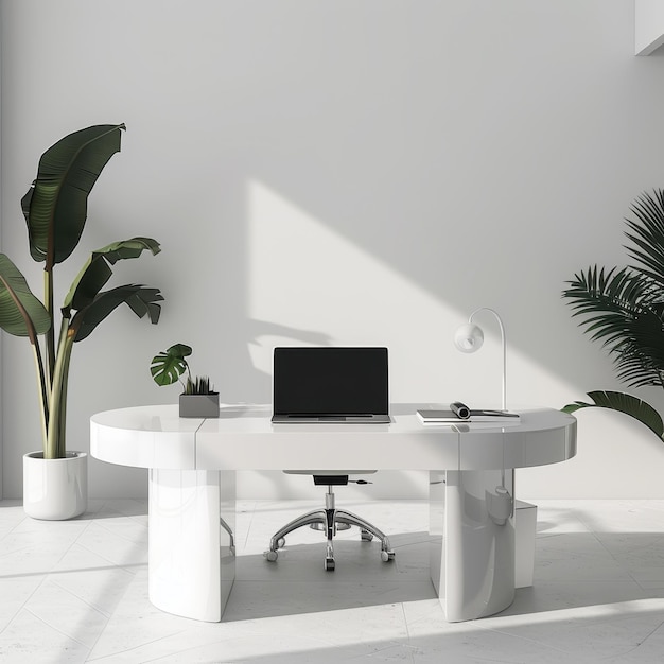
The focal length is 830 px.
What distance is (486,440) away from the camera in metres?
2.83

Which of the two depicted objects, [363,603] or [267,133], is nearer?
[363,603]

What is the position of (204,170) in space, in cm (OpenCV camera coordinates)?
(-76, -96, 492)

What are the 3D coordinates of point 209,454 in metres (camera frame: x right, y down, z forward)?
(-0.42, 0.42, 2.81)

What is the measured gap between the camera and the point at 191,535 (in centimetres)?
291

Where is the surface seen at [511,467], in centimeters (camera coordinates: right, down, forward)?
(62, 46, 284)

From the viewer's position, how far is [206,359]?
496cm

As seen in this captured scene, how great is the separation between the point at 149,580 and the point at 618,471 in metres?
2.98

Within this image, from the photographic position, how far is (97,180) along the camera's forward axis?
4.84m

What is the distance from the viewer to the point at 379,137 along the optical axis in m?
4.92

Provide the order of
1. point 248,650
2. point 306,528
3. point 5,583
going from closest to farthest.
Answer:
point 248,650, point 5,583, point 306,528

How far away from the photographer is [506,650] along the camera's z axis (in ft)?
8.89

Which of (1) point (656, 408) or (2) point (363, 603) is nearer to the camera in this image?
(2) point (363, 603)

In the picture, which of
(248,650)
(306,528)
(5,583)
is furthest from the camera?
(306,528)

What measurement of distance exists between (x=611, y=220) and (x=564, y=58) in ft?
3.25

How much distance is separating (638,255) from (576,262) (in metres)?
0.35

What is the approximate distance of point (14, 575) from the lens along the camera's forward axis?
3.51m

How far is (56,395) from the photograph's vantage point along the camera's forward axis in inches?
176

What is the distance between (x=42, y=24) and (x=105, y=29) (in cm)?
37

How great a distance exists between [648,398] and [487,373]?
0.98m

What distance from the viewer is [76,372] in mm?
4930

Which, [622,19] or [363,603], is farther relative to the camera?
[622,19]

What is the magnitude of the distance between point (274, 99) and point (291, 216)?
2.31ft
